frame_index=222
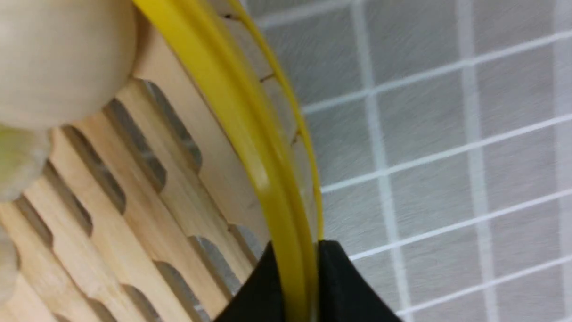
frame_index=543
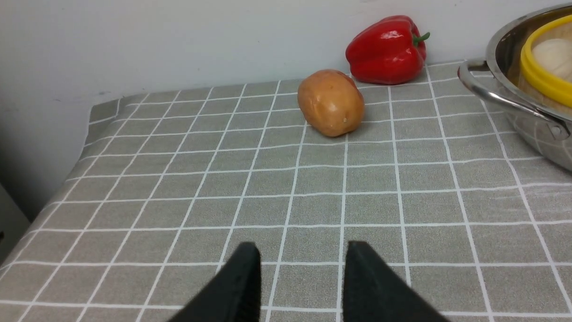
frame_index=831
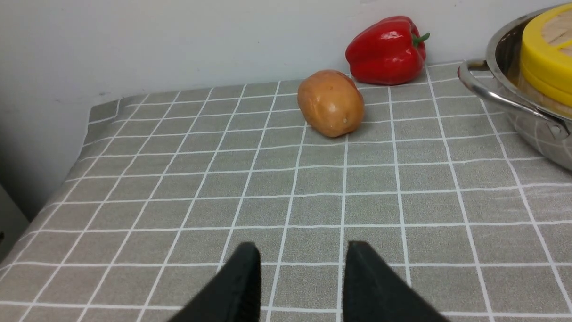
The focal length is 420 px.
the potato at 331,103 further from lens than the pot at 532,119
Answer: yes
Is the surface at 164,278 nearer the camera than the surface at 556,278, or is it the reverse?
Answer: the surface at 556,278
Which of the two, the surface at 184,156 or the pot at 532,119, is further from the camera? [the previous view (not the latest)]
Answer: the surface at 184,156
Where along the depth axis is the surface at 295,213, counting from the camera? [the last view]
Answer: 14.2 inches
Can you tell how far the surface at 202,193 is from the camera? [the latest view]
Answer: 15.8 inches
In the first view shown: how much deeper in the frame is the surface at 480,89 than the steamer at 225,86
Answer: 4.8 inches
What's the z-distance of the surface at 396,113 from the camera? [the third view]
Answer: 18.0 inches
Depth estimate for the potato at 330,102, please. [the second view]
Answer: 16.2 inches
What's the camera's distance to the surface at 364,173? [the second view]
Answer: 15.2 inches
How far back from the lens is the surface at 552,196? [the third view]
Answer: 12.9 inches
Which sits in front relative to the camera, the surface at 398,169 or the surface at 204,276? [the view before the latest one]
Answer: the surface at 204,276
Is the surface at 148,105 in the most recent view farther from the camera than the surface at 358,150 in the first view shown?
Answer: yes
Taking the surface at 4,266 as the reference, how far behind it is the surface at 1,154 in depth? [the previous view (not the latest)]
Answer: 14.1 inches
